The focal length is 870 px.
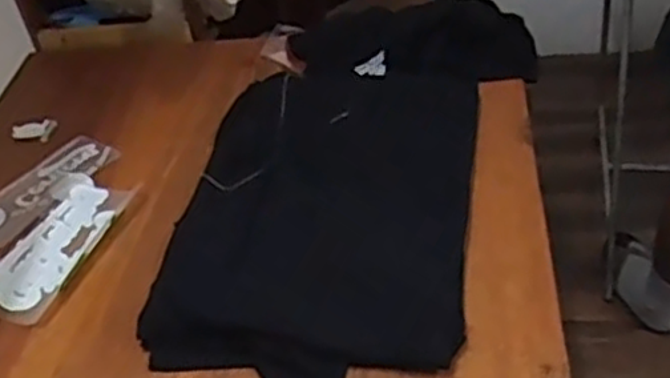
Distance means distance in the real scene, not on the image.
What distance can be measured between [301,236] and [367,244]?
3.43 inches

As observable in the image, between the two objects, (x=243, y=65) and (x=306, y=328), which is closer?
(x=306, y=328)

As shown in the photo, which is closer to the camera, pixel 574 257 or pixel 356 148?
pixel 356 148

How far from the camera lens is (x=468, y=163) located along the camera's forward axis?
1267mm

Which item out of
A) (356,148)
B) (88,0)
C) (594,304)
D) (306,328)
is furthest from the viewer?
(594,304)

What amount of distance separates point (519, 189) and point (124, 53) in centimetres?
78.5

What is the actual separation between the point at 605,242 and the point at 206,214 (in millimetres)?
1300

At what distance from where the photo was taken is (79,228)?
124.1 centimetres

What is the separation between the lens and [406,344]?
964 millimetres

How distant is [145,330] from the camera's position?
1.040m

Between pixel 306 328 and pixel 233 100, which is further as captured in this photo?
pixel 233 100

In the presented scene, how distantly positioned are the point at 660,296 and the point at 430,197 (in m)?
0.972

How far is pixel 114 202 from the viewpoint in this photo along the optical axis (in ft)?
4.150

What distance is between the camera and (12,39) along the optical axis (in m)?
1.606

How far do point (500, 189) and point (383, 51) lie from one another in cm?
33.0

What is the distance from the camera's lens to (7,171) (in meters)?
1.357

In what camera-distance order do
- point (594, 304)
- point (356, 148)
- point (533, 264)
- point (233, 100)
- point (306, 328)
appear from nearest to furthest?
point (306, 328), point (533, 264), point (356, 148), point (233, 100), point (594, 304)

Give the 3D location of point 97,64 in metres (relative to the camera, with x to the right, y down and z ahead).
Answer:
(-0.430, -0.225, 1.582)

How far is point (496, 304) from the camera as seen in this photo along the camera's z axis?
105.5 cm

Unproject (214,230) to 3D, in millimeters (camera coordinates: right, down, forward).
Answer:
(-159, 55, 1146)

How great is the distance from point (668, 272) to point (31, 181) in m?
1.449

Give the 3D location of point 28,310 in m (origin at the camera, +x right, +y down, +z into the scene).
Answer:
(-0.400, 0.159, 1.135)

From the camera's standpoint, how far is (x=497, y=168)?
127.2cm
